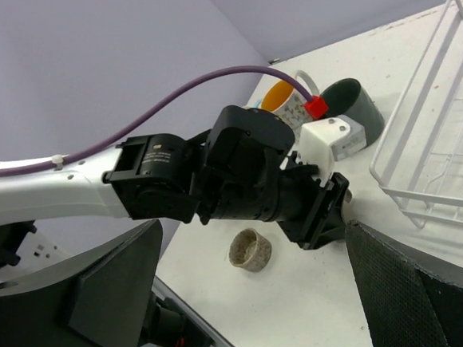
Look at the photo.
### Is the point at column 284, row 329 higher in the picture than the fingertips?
No.

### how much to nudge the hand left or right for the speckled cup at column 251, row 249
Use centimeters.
Close to 0.6 cm left.

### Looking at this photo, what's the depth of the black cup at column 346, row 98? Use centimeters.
Close to 53.3 cm.

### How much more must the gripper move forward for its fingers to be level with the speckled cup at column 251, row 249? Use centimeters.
Approx. 19.4 cm.

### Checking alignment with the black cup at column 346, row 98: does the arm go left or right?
That's right.

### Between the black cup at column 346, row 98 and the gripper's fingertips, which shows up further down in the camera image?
In the camera image, the gripper's fingertips appear further down.

